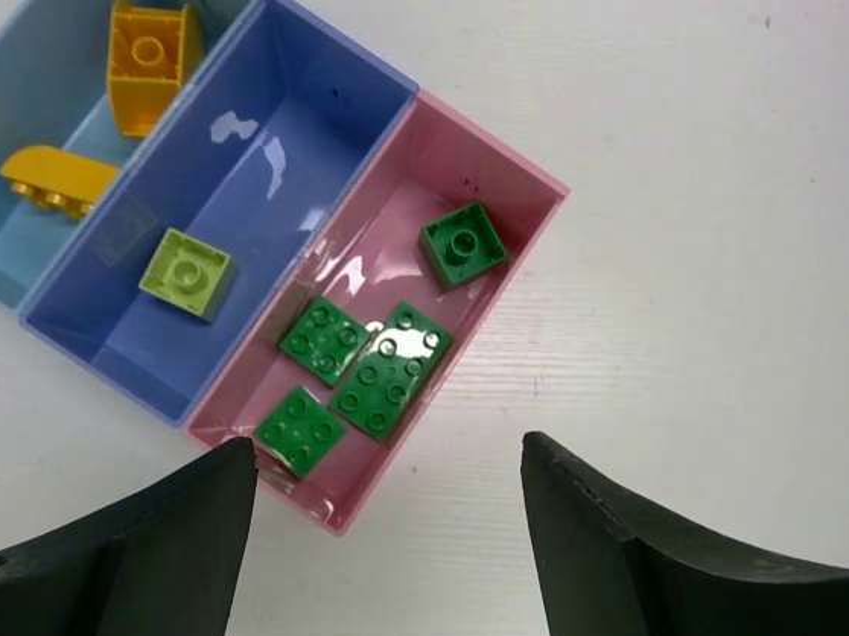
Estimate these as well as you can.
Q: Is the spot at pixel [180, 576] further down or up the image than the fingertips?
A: Down.
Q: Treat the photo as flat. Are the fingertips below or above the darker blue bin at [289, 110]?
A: Below.
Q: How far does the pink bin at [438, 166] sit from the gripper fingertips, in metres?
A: Approximately 0.177 m.
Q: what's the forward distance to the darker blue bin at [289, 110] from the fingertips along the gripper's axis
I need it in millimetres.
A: Approximately 221 mm.
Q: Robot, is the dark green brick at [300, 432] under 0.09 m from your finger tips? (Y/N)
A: N.
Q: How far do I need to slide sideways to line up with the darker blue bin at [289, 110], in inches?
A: 2.2 in left.
